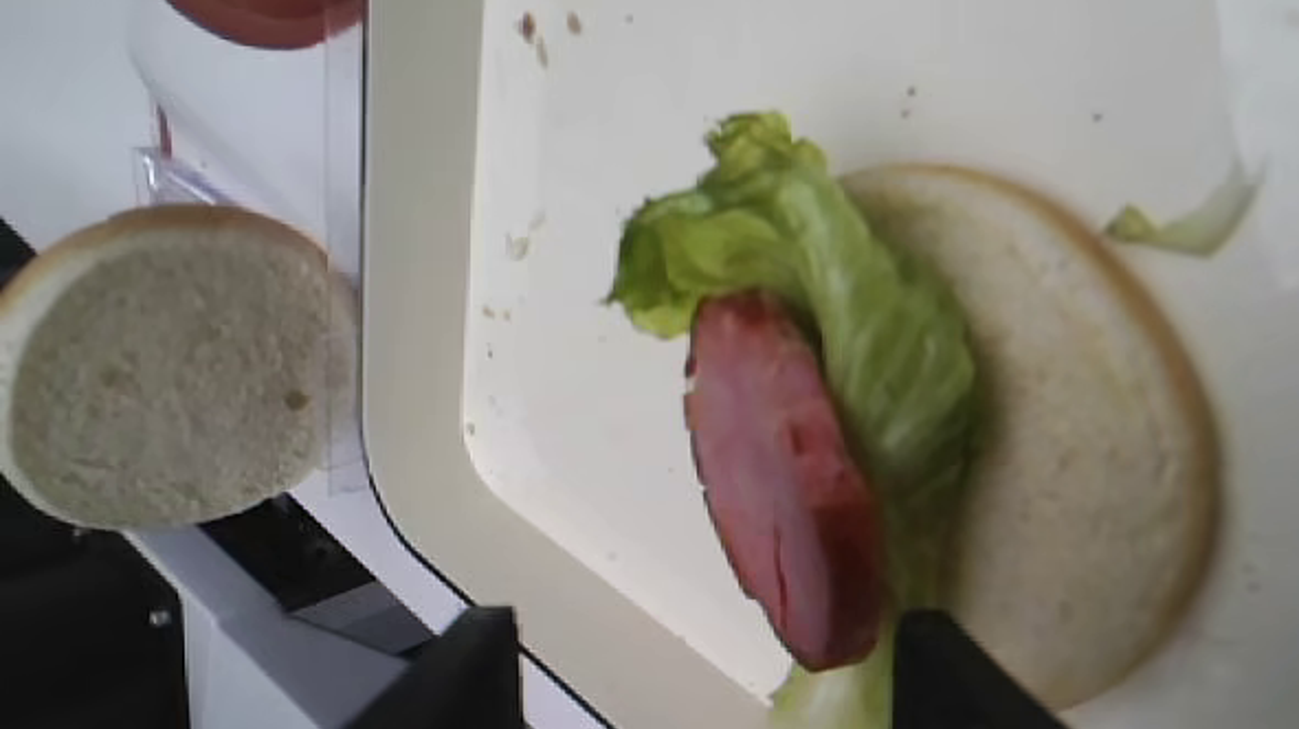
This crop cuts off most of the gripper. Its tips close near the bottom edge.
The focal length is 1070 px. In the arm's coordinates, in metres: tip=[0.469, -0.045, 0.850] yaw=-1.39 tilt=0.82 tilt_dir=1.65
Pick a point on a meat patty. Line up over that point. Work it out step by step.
Meat patty: pixel (794, 508)
Going straight down, the gripper lands at: (1008, 534)
Error right in the picture ≈ -0.015 m
Error up in the picture ≈ 0.009 m
Picture right, in the arm's axes = (cos(yaw), sin(yaw)) = (cos(-1.39), sin(-1.39)) = (0.180, -0.984)
Picture up, in the arm's axes = (-sin(yaw), cos(yaw)) = (0.984, 0.180)
Move = error right × picture right + error up × picture up = -0.015 × (0.180, -0.984) + 0.009 × (0.984, 0.180) = (0.006, 0.016) m
New position = tip + move = (0.469, -0.045) + (0.006, 0.016) = (0.475, -0.029) m
Distance to move = √(0.006² + 0.016²) = 0.017 m
Already lined up (within 0.02 m)? 0.017 < 0.02, so yes
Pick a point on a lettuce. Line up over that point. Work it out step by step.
Lettuce: pixel (770, 222)
Going straight down, the gripper lands at: (1008, 534)
Error right in the picture ≈ -0.028 m
Error up in the picture ≈ 0.046 m
Picture right, in the arm's axes = (cos(yaw), sin(yaw)) = (cos(-1.39), sin(-1.39)) = (0.180, -0.984)
Picture up, in the arm's axes = (-sin(yaw), cos(yaw)) = (0.984, 0.180)
Move = error right × picture right + error up × picture up = -0.028 × (0.180, -0.984) + 0.046 × (0.984, 0.180) = (0.040, 0.036) m
New position = tip + move = (0.469, -0.045) + (0.040, 0.036) = (0.509, -0.009) m
Distance to move = √(0.040² + 0.036²) = 0.054 m
Already lined up (within 0.02 m)? 0.054 ≥ 0.02, so no
